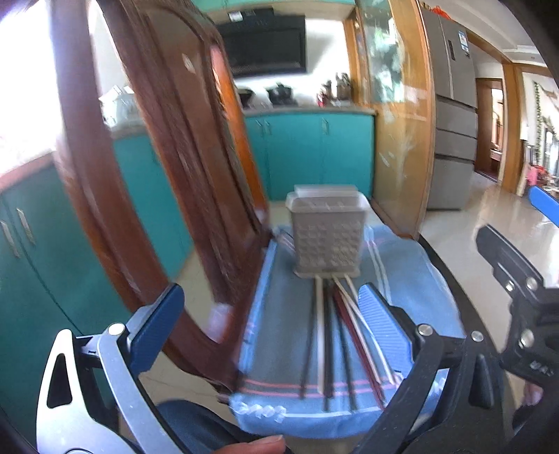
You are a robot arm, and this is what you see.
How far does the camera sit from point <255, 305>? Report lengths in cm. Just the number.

37.7

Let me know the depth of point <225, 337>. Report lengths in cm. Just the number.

22.5

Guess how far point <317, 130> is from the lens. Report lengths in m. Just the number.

1.476

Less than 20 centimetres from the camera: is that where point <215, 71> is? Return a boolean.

False

